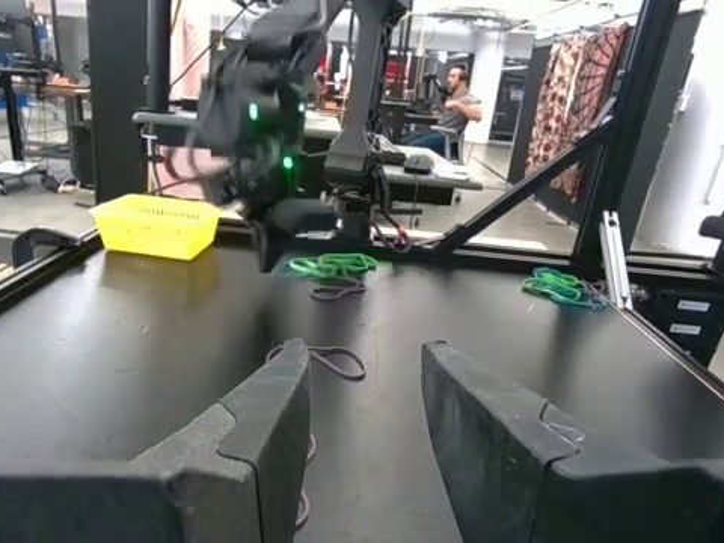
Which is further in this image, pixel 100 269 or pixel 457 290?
pixel 457 290

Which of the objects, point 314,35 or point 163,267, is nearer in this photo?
point 314,35

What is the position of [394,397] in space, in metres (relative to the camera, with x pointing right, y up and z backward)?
(0.027, -0.106, -0.415)

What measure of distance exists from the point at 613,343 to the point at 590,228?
230 millimetres

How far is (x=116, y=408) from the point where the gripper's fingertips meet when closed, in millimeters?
321

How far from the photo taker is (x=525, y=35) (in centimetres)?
391.9

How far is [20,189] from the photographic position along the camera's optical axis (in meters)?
3.36

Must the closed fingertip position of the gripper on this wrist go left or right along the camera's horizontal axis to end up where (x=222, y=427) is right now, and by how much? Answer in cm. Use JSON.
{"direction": "left", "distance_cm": 2.1}

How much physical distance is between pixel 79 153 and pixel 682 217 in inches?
164.92

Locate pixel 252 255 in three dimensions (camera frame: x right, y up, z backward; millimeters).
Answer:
(-160, 23, -703)

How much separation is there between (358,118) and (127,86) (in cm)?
181.0

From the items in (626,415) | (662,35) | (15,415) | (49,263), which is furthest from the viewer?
(662,35)

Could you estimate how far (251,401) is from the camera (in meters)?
0.07

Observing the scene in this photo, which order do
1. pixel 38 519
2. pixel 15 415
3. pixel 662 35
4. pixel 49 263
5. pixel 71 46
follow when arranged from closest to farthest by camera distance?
pixel 38 519 → pixel 15 415 → pixel 49 263 → pixel 662 35 → pixel 71 46

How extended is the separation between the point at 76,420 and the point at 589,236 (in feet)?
2.31

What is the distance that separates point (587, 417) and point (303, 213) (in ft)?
1.04

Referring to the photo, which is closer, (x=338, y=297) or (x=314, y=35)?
(x=314, y=35)

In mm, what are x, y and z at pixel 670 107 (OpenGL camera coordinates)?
(2004, 1067, -3336)

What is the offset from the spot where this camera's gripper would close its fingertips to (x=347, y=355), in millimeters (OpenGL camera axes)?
(-16, -60, -362)

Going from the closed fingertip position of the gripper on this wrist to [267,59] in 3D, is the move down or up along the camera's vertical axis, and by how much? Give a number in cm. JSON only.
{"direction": "up", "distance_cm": 23.1}

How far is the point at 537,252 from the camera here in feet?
2.70

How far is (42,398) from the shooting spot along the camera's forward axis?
35.2 cm

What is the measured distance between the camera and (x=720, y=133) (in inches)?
125.15

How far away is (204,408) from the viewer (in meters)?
0.37

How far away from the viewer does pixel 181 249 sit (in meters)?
0.65

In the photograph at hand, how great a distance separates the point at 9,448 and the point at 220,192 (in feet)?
0.95

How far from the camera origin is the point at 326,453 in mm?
341
